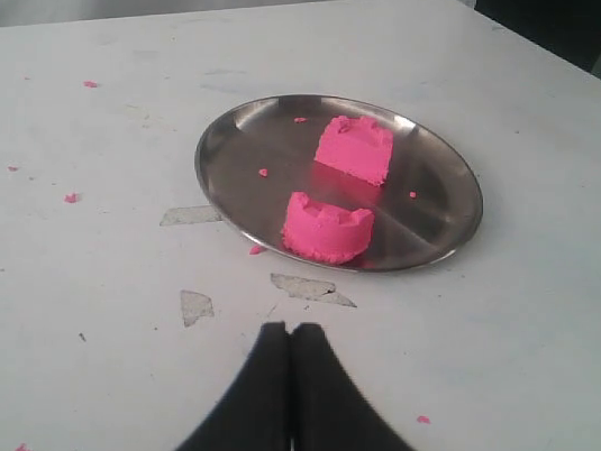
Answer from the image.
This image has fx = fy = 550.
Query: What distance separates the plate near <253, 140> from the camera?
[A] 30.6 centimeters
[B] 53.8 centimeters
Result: B
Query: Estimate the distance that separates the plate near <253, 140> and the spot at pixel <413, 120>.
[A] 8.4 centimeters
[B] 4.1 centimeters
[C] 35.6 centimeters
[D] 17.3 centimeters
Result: D
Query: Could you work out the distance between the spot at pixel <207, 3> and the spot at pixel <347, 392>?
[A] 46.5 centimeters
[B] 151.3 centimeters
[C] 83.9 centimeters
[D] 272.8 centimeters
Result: C
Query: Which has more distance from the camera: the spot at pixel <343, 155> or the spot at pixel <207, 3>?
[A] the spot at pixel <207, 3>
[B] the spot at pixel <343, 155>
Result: A
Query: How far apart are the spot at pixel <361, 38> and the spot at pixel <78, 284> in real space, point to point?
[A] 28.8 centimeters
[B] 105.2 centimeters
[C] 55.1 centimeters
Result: C
